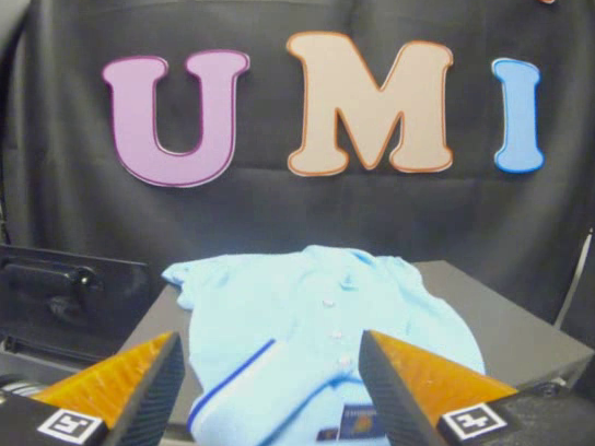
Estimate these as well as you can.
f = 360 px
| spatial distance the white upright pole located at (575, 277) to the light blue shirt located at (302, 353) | 41.2 in |
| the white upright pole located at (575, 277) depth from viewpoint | 32.9 in |
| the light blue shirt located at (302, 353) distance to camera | 8.7 in |
